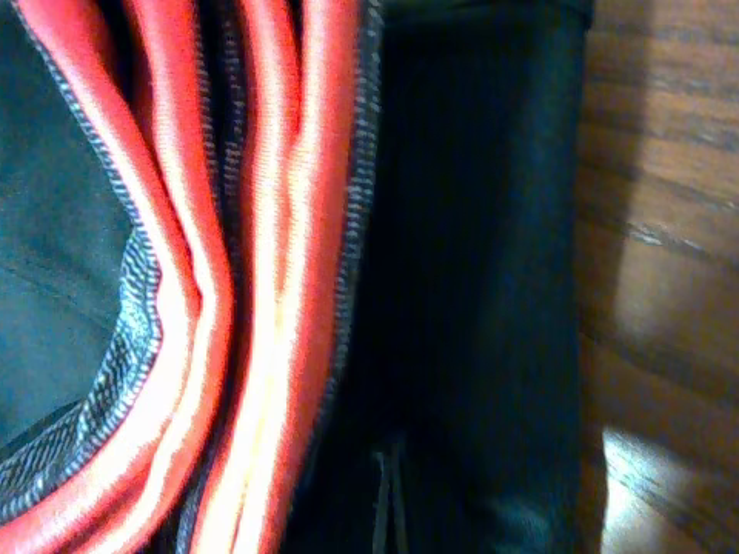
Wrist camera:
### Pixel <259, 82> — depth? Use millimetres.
82 mm

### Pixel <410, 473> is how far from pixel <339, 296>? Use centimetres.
3.0 cm

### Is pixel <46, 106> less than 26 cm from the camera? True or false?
True

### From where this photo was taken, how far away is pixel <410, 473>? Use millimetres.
73 mm

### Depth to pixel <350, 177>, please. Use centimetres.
8.2 cm

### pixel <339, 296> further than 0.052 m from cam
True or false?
True

